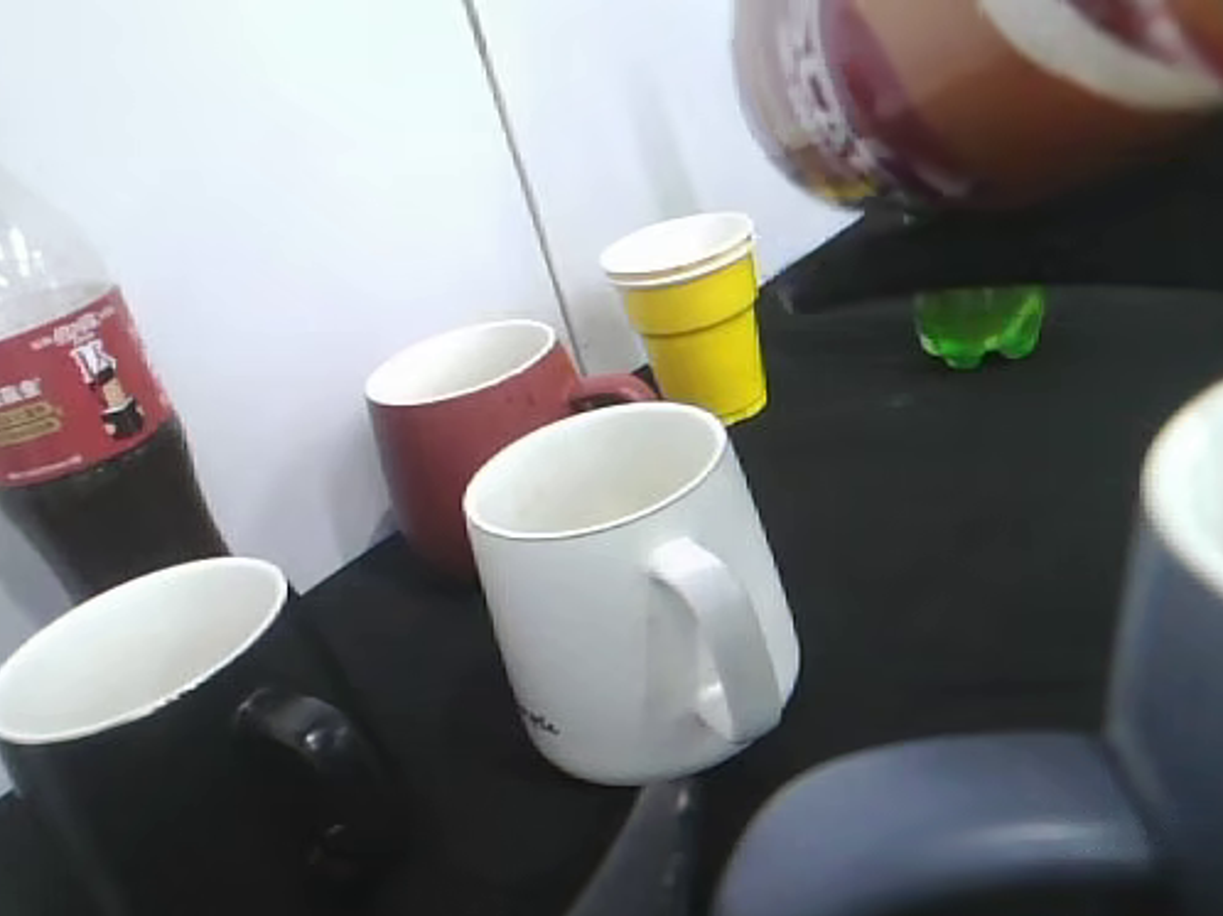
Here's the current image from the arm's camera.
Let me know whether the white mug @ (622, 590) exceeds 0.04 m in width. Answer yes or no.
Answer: yes
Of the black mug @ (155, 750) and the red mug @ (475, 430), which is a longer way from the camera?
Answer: red mug
